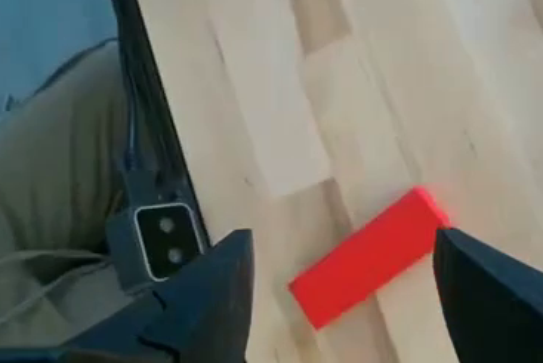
Operator: For a two-finger grasp, how wide is the red block in cm?
Robot: 2.9 centimeters.
Operator: Guess how far the red block is from the lens. I need it in cm.
Robot: 23.8 centimeters.
